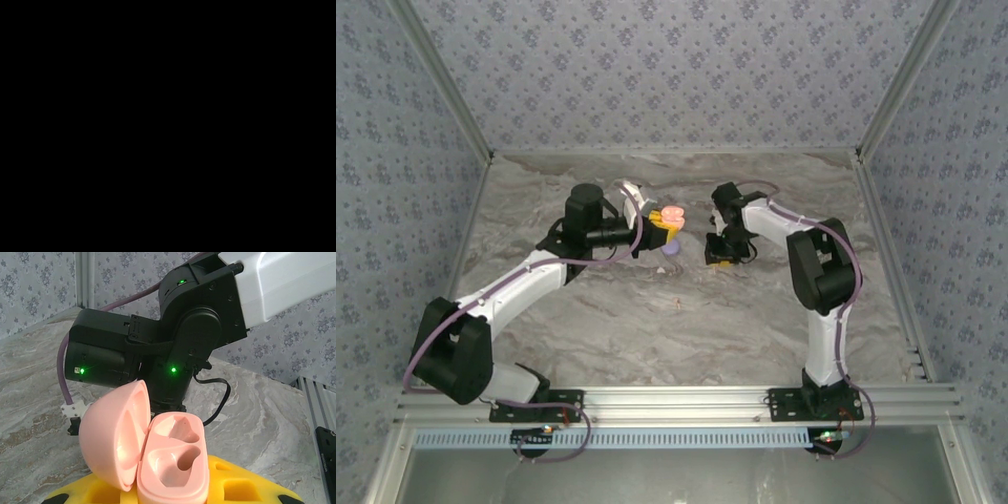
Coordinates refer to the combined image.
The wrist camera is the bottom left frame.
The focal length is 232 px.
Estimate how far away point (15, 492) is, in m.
0.294
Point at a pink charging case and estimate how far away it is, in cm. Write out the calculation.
Pixel: (172, 468)
Endpoints: (82, 452), (206, 452)
Size in the image = 206 - 82 = 124 px
Actual size ≈ 3.8 cm
Distance from the camera = focal length · actual size / size in the image = 232 · 3.8 / 124 = 7.1 cm
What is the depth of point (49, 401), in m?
0.417
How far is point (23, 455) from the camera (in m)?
0.331
